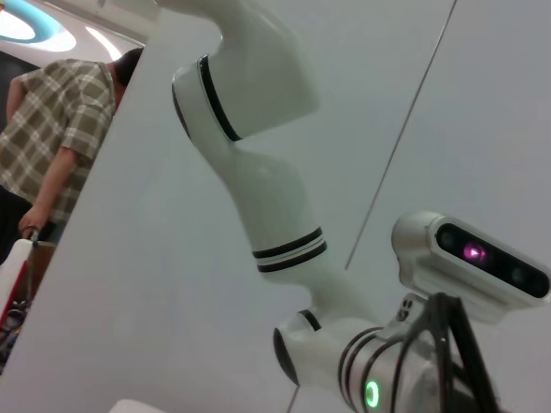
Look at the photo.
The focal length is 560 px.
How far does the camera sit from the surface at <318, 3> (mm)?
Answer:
I'd estimate 760 mm.
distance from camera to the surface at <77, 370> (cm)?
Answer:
I'd estimate 74.7 cm.
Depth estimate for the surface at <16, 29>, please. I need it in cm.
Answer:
365.3 cm, roughly.
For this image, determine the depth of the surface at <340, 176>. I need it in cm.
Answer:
The camera is 74.9 cm from the surface at <340, 176>.
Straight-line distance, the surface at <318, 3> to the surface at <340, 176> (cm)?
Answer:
Close to 23.4 cm.
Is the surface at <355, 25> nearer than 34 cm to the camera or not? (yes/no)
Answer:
no
